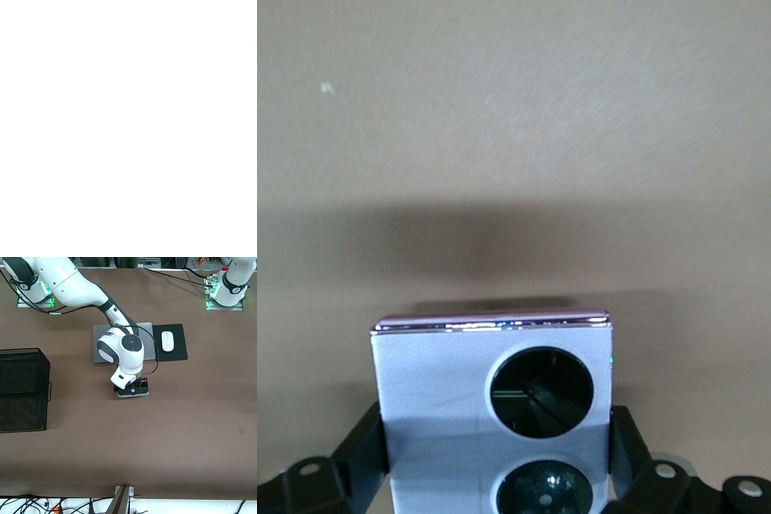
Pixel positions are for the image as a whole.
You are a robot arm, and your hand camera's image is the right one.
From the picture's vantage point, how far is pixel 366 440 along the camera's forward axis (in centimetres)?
12.9

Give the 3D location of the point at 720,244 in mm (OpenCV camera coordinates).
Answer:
(81, -5, 160)

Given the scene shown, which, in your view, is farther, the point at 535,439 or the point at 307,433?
the point at 307,433

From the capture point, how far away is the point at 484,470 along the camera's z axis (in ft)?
0.436

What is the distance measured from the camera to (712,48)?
14.6 centimetres

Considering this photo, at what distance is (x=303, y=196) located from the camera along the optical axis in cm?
15.6

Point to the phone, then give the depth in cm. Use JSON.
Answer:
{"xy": [438, 385], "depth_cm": 12.8}

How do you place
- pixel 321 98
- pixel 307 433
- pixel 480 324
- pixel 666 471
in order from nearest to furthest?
pixel 666 471
pixel 480 324
pixel 321 98
pixel 307 433

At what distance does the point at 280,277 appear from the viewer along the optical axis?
6.38 inches

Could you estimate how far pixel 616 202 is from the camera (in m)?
0.157

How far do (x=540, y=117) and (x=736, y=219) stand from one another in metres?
0.085

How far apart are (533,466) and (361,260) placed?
9.7 centimetres

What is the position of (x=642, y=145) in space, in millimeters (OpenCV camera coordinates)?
(48, -41, 153)

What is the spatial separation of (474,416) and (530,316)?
0.036 m

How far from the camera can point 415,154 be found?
153 millimetres

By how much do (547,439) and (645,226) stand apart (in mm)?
85

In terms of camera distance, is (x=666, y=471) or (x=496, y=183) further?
(x=496, y=183)

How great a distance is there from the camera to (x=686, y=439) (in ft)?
0.579
